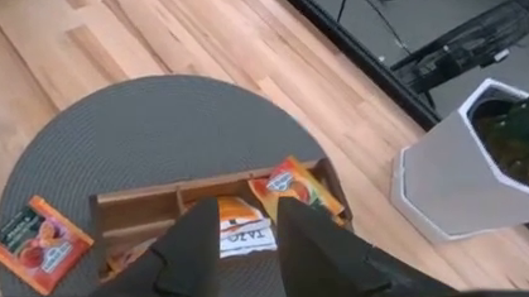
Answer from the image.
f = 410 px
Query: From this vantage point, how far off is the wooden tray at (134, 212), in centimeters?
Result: Its depth is about 39.5cm.
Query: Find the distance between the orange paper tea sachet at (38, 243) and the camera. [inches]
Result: Approximately 15.3in.
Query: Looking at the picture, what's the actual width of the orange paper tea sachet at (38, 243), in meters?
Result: 0.076m
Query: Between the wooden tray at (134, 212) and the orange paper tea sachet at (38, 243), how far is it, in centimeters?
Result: Just about 9.5cm.
